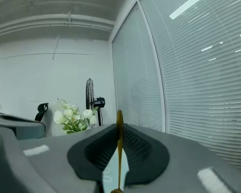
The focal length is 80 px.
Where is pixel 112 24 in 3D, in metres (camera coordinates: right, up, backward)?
(-0.183, 1.662, -1.421)

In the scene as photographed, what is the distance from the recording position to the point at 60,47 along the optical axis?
1415 mm

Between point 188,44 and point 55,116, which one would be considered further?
point 188,44

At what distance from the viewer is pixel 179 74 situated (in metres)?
0.482

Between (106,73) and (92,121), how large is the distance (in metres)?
1.596

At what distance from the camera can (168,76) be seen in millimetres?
565

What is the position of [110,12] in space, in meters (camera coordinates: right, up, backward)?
(-0.278, 2.304, -1.496)

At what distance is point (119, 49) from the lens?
129.9 centimetres

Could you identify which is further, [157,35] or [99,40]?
[99,40]

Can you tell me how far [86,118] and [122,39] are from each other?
1.386m

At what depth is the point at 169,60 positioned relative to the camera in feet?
1.750

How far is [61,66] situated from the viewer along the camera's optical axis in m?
1.444

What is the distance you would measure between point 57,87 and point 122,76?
1378mm

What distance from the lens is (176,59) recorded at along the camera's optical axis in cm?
47.9

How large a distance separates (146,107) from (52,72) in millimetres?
1944

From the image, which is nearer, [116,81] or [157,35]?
[157,35]

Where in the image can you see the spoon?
(118, 160)

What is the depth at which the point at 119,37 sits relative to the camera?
1272 mm
